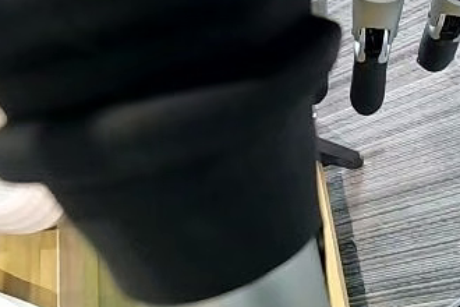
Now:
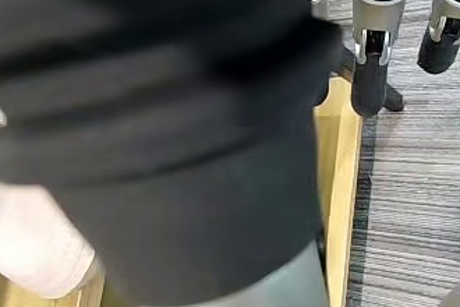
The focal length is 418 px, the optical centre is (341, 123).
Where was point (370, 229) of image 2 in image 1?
[367, 292]
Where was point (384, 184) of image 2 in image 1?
[367, 242]
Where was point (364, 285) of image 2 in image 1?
out of view
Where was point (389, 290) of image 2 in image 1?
out of view
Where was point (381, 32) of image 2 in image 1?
on the gripper
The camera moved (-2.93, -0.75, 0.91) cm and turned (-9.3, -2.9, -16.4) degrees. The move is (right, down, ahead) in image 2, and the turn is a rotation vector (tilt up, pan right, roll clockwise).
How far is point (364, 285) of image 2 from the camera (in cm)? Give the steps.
In image 1: out of view, so can't triangulate
Estimated depth ≈ 59.6 cm
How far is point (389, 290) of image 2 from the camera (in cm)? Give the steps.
In image 1: out of view, so can't triangulate
Estimated depth ≈ 57.6 cm
